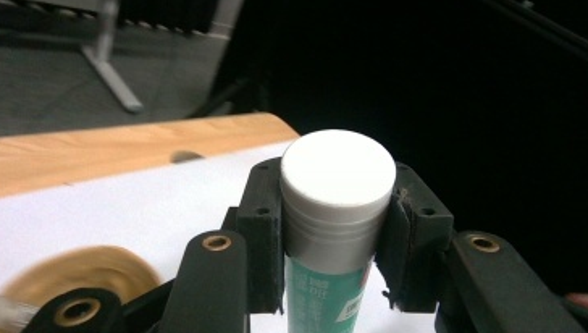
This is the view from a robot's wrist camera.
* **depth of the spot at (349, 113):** 1.290 metres
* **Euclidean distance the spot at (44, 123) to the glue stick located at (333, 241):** 1.426 metres
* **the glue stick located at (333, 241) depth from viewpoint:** 0.087 metres
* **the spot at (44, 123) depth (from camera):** 1.206 metres
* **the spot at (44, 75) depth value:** 1.406 metres
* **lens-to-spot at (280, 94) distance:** 1.475 metres
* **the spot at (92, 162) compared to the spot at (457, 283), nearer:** the spot at (457, 283)
